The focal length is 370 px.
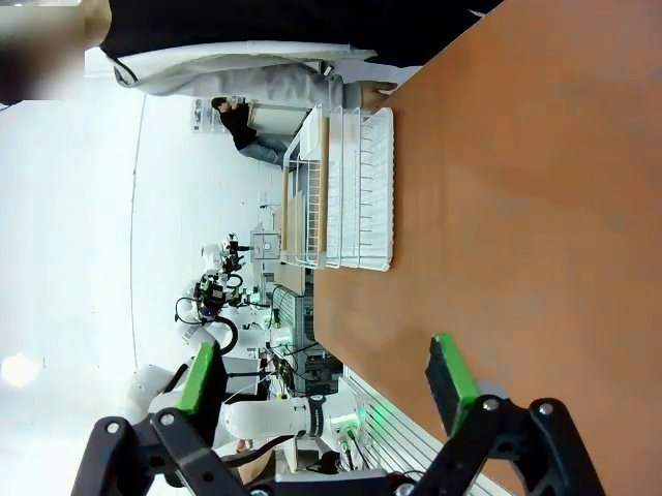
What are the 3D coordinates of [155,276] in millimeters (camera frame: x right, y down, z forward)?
(-2308, 281, 4558)

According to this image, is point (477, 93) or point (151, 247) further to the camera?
point (151, 247)

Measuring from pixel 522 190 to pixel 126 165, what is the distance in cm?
508.5

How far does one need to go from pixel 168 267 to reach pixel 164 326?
2.571 ft

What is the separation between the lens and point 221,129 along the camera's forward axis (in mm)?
4955

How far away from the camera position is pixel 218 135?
4973 mm

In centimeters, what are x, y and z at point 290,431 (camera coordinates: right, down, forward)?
(-11.8, 50.1, 98.2)

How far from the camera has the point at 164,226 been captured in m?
4.63

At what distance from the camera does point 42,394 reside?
12.379 feet

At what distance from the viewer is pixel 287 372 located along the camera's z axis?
7.269 feet

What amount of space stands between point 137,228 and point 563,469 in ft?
16.75

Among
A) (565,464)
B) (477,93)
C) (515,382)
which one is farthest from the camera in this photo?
(477,93)

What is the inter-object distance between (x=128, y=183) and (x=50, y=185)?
115.5cm

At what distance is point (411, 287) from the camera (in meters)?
0.62

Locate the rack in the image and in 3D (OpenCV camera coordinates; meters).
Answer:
[348, 190], at (0.030, -0.118, 0.681)

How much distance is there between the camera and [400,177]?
0.66 meters

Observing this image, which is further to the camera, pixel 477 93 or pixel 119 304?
pixel 119 304

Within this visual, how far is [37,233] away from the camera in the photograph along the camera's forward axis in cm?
385.5
